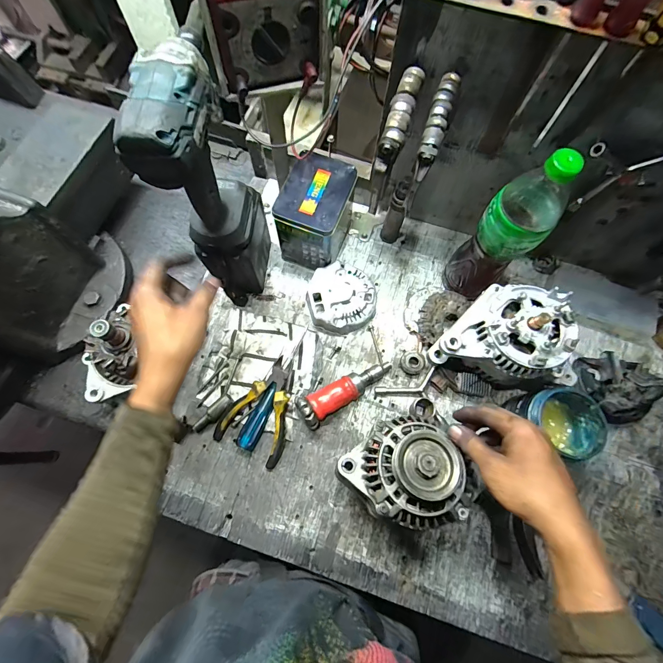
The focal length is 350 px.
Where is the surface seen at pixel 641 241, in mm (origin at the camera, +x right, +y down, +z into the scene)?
(472, -137, 526)

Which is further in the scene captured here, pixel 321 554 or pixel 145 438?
pixel 321 554

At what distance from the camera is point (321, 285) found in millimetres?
551

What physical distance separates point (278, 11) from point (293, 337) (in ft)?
1.282

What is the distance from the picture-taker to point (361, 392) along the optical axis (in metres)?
0.519

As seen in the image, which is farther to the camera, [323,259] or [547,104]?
[323,259]

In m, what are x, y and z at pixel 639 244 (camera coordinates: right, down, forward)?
(0.474, -0.134, 0.533)

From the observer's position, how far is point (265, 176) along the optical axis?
66.3 cm

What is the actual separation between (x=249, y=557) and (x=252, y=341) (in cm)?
32.2

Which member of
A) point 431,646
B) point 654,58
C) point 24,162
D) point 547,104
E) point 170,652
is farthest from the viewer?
point 431,646

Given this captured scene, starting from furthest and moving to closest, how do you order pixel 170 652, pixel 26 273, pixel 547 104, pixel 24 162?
pixel 24 162 > pixel 26 273 > pixel 547 104 > pixel 170 652

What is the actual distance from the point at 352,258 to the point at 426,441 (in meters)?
0.344

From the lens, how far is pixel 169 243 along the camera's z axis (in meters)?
0.649

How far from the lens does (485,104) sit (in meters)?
0.408

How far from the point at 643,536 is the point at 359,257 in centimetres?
56.2

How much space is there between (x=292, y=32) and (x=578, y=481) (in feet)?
2.221

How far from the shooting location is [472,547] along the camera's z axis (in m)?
0.476

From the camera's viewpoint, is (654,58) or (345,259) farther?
(345,259)

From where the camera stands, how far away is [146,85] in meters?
0.278

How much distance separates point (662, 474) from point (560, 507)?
37.3 cm

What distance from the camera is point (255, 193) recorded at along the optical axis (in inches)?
19.17

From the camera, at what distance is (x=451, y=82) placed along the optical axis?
38.0 cm

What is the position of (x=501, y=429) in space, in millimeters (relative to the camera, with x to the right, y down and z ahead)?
(172, 99, 350)
